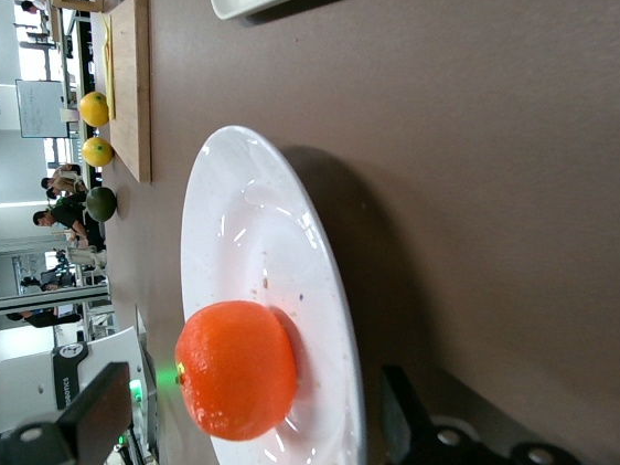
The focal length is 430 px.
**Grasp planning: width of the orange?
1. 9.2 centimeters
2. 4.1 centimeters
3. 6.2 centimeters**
3

